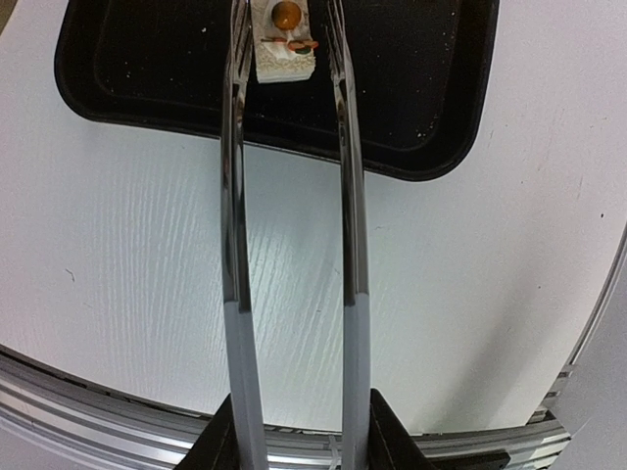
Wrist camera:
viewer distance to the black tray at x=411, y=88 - 7.0 in.
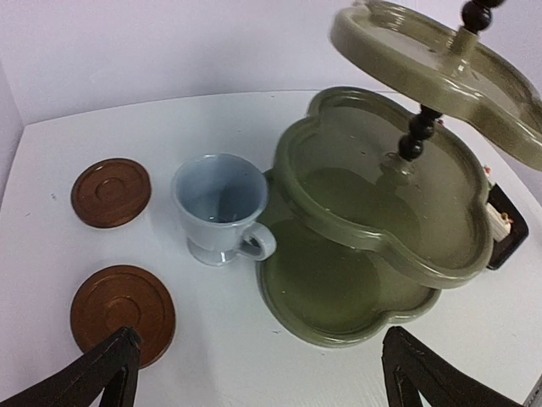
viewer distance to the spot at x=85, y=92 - 16.7 in.
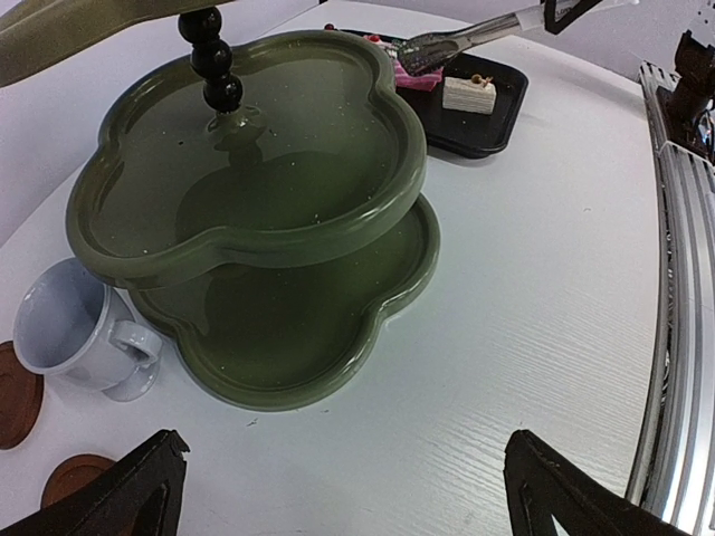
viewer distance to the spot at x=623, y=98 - 19.0 in.
